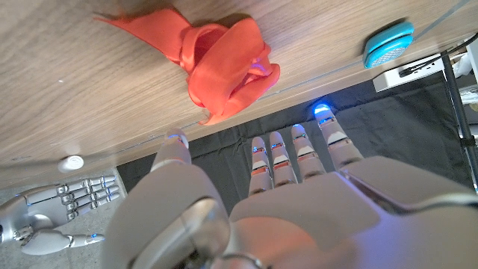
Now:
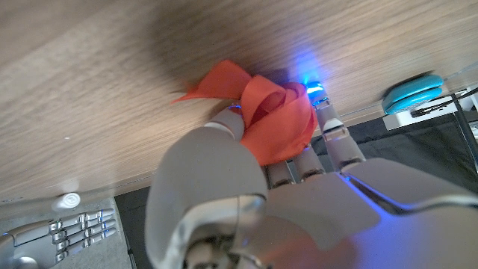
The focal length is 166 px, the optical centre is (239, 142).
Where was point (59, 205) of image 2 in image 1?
[64, 166]
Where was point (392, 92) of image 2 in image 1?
[368, 42]
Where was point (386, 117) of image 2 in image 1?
[375, 79]
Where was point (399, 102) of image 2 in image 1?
[374, 52]
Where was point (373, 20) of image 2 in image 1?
out of view
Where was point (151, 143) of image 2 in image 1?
[140, 95]
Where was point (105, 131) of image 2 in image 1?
[94, 75]
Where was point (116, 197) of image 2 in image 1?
[117, 167]
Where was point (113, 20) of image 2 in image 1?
out of view
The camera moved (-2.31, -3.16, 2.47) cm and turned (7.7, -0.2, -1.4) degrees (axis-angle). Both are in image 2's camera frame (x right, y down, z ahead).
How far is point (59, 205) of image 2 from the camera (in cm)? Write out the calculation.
Match in image 1: (64, 166)
Lens distortion: small, but non-square pixels can throw off triangulation
Depth by eye ≈ 37.1 cm
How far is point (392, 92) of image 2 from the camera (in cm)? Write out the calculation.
Match in image 1: (368, 42)
Lens distortion: small, but non-square pixels can throw off triangulation
Depth by eye ≈ 23.6 cm
